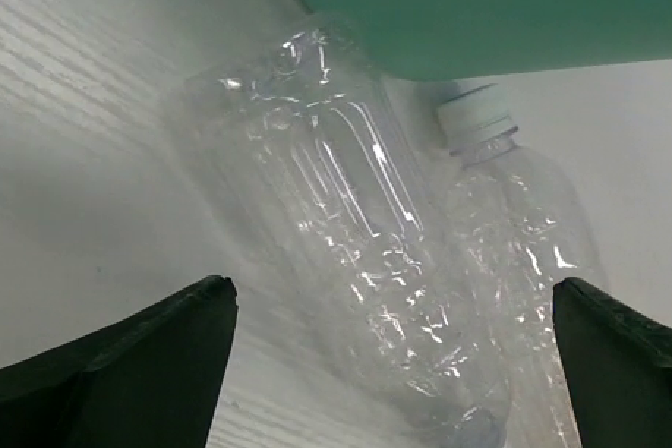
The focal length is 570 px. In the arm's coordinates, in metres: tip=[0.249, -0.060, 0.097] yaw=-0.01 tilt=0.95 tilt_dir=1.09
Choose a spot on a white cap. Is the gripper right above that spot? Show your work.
White cap: pixel (473, 117)
Spot straight below the gripper: (275, 253)
Offset right in the image ≈ 0.077 m
Offset up in the image ≈ 0.055 m
Image right, in the arm's axes = (cos(yaw), sin(yaw)) = (cos(-0.01), sin(-0.01)) = (1.000, -0.010)
Image up, in the arm's axes = (-sin(yaw), cos(yaw)) = (0.010, 1.000)
Move = offset right × image right + offset up × image up = 0.077 × (1.000, -0.010) + 0.055 × (0.010, 1.000) = (0.078, 0.054) m
New position = tip + move = (0.249, -0.060) + (0.078, 0.054) = (0.327, -0.006) m
Distance to move = √(0.078² + 0.054²) = 0.095 m
Lined up (within 0.02 m)? 0.095 ≥ 0.02, so no
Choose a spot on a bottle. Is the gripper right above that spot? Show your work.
Bottle: pixel (306, 139)
Spot straight below the gripper: (275, 253)
Offset right in the image ≈ 0.014 m
Offset up in the image ≈ 0.045 m
Image right, in the arm's axes = (cos(yaw), sin(yaw)) = (cos(-0.01), sin(-0.01)) = (1.000, -0.010)
Image up, in the arm's axes = (-sin(yaw), cos(yaw)) = (0.010, 1.000)
Move = offset right × image right + offset up × image up = 0.014 × (1.000, -0.010) + 0.045 × (0.010, 1.000) = (0.014, 0.045) m
New position = tip + move = (0.249, -0.060) + (0.014, 0.045) = (0.263, -0.015) m
Distance to move = √(0.014² + 0.045²) = 0.047 m
Lined up (within 0.02 m)? 0.047 ≥ 0.02, so no
